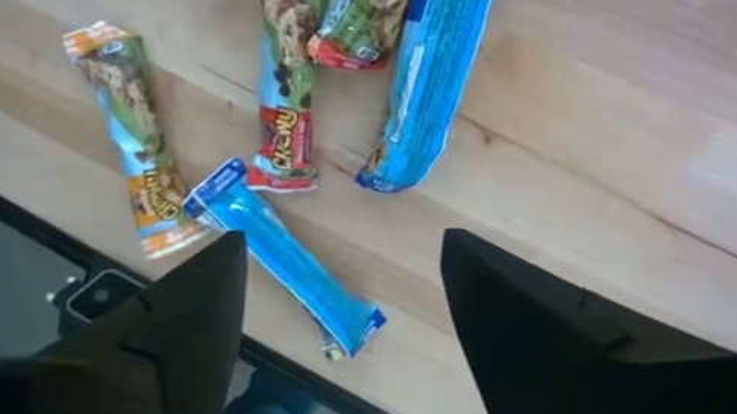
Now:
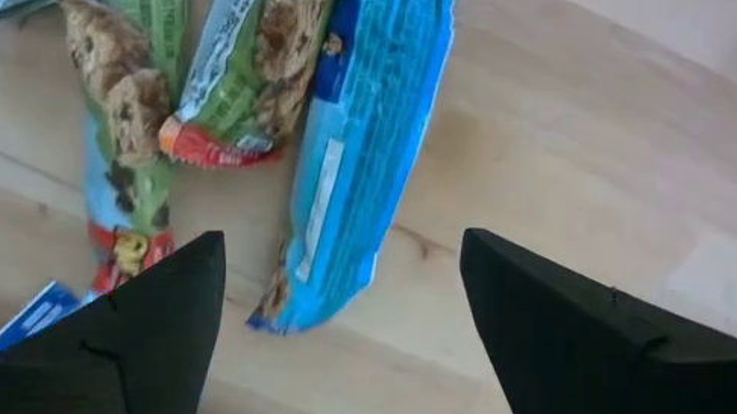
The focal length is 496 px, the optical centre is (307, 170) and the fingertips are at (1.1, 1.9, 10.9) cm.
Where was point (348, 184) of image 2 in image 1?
[426, 76]
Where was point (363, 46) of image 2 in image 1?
out of view
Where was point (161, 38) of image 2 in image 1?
out of view
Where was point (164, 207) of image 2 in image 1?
[308, 94]
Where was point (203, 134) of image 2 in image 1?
[335, 45]
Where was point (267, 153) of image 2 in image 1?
[375, 61]
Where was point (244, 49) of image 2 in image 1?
out of view
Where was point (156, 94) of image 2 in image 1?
[308, 20]
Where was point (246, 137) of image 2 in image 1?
[361, 48]
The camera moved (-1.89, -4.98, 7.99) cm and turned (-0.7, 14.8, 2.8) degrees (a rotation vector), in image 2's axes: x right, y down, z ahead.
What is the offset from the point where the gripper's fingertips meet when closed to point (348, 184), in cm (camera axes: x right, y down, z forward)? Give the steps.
Match in image 1: (426, 76)
Lens distortion: small
Corrected for the turn = (426, 76) rotated by (0.7, -14.8, -2.8) degrees = (291, 70)
Disparity in y = 70 − 184 = -114 px
Pixels from centre = 70 − 170 = -100 px
Depth = (focal length × move down − pixels from centre × move ahead) / disparity = (496 × (-4.98) − (-100) × 7.99) / (-114) = (-2470.08 − (-799)) / (-114) = -1671.08 / (-114) = 14.7 cm
Right of the camera = (x − centre x) × depth / focal length = (348 − 307) × 14.7 / 496 = 1.2 cm
Down from the camera = (y − centre y) × depth / focal length = (184 − 170) × 14.7 / 496 = 0.4 cm
Offset = (right, down, depth) − fingertips = (1.2, 0.4, 14.7) − (1.1, 1.9, 10.9) = (0.1, -1.5, 3.8) cm
Would the fingertips close on that exact spot? no
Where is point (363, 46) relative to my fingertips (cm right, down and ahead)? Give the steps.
Match in image 1: out of view, so can't triangulate
Depth by eye ≈ 13.5 cm
Right of the camera = (x − centre x) × depth / focal length = (363 − 307) × 13.5 / 496 = 1.5 cm
Down from the camera = (y − centre y) × depth / focal length = (46 − 170) × 13.5 / 496 = -3.4 cm
Offset = (right, down, depth) − fingertips = (1.5, -3.4, 13.5) − (1.1, 1.9, 10.9) = (0.4, -5.3, 2.6) cm
Would the fingertips close on that exact spot? no
